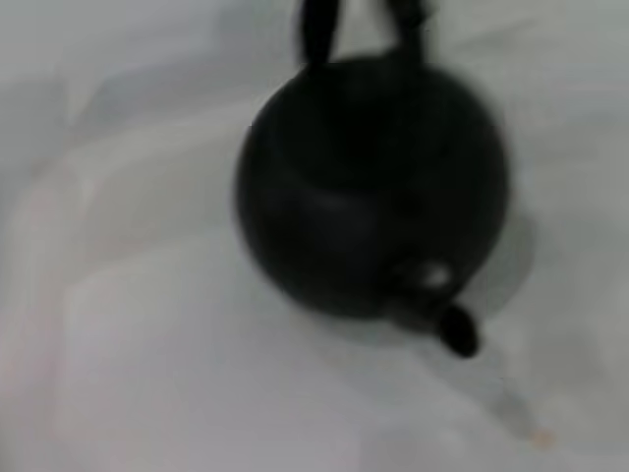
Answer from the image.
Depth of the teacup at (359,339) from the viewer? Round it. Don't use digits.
not found
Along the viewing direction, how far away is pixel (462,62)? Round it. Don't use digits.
thirty-eight centimetres
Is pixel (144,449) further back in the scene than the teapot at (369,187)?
yes
